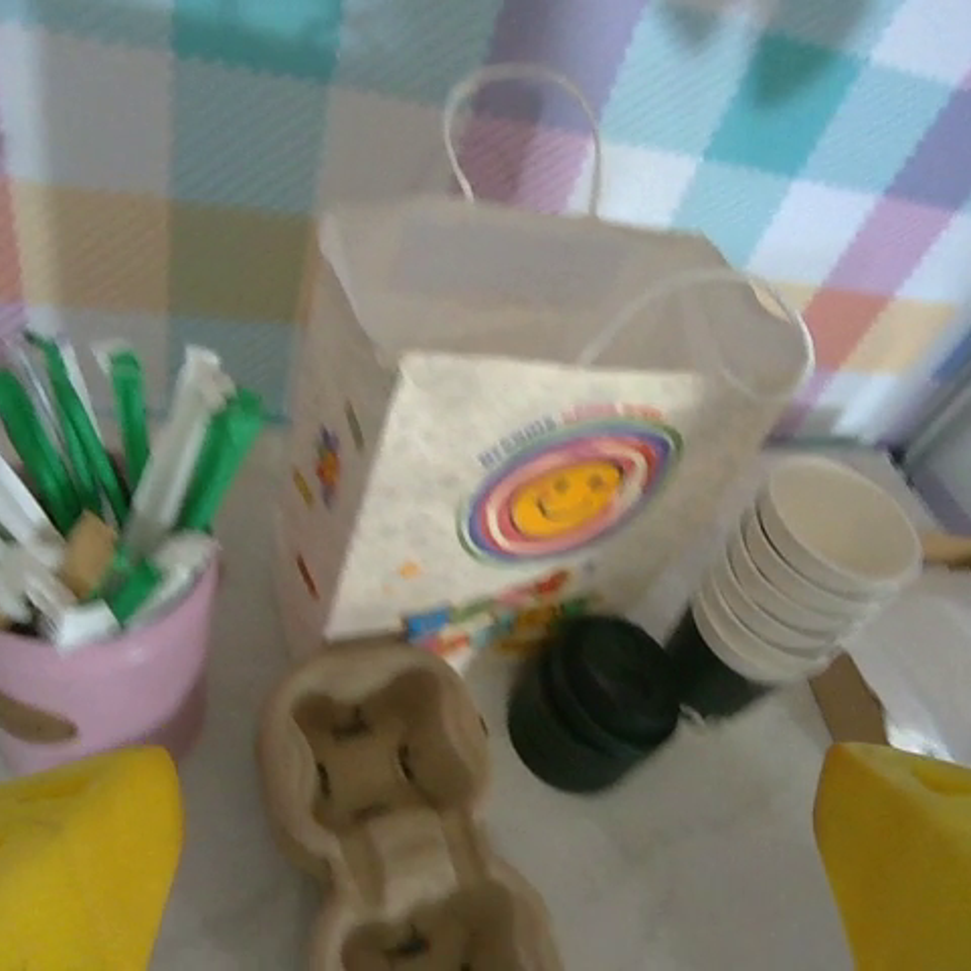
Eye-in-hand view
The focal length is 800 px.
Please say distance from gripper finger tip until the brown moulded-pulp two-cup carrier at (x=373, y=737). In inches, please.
approx. 14.1 inches
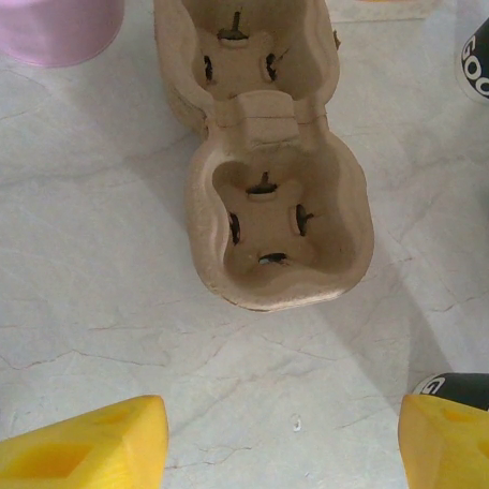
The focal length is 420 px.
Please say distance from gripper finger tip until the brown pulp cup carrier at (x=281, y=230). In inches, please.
approx. 7.8 inches
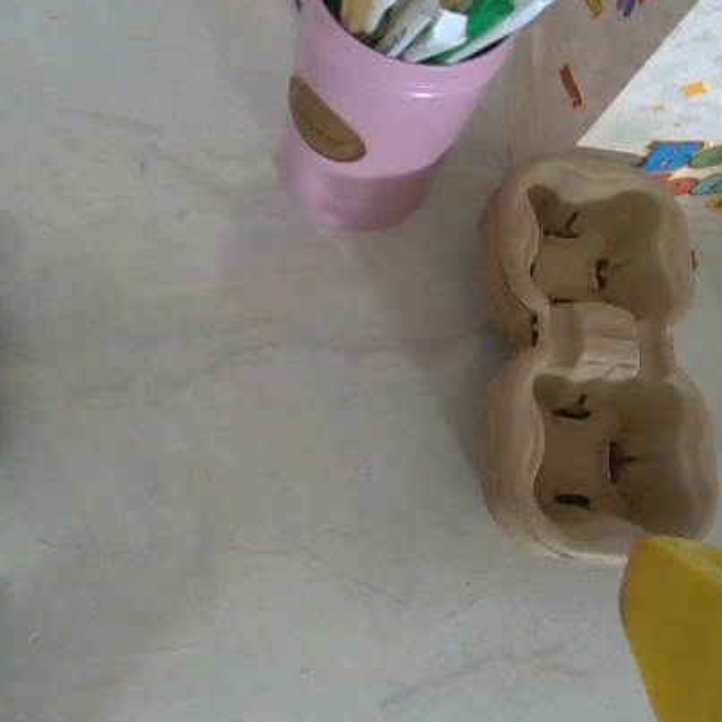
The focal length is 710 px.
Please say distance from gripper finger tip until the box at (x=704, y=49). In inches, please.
approx. 13.2 inches
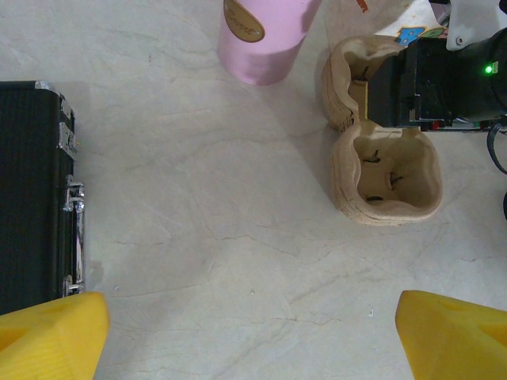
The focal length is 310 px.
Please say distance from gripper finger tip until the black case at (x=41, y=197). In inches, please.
approx. 9.6 inches
